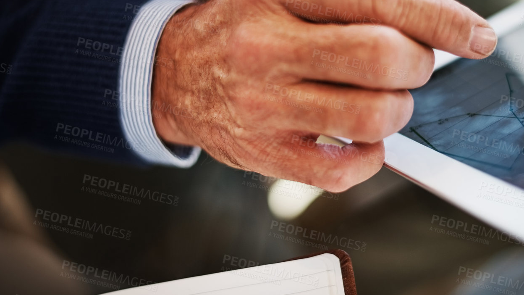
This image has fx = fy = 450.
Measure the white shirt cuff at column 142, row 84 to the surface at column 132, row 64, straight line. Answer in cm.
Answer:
1.1 cm.
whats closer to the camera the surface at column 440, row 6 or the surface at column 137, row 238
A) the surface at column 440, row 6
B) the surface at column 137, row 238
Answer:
A
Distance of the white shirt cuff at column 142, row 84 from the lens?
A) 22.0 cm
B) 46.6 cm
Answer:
A
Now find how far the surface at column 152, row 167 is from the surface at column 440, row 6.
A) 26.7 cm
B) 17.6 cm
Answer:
B
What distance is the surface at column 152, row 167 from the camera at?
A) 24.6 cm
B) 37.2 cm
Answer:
A
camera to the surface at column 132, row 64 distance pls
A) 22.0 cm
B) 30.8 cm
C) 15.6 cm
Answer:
A
